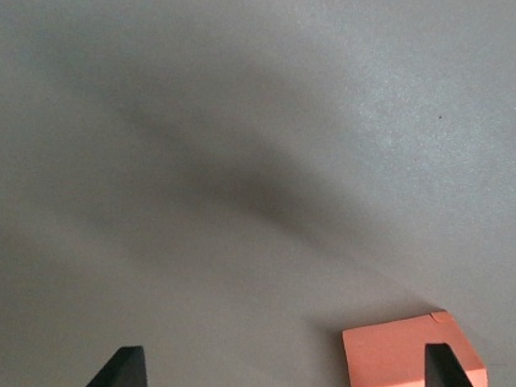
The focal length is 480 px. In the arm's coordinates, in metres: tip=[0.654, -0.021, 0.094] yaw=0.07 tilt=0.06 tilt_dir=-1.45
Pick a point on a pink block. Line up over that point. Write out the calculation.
Pink block: pixel (384, 352)
Spot straight below the gripper: (295, 255)
Gap right in the picture: about 0.045 m
Gap up in the picture: about -0.042 m
Picture right, in the arm's axes = (cos(yaw), sin(yaw)) = (cos(0.07), sin(0.07)) = (0.998, 0.070)
Picture up, in the arm's axes = (-sin(yaw), cos(yaw)) = (-0.070, 0.998)
Move = gap right * picture right + gap up * picture up = 0.045 * (0.998, 0.070) + (-0.042) * (-0.070, 0.998) = (0.048, -0.039) m
New position = tip + move = (0.654, -0.021) + (0.048, -0.039) = (0.702, -0.060) m
Distance to move = sqrt(0.048^2 + (-0.039)^2) = 0.062 m
Already lined up (within 0.02 m)? 0.062 >= 0.02, so no
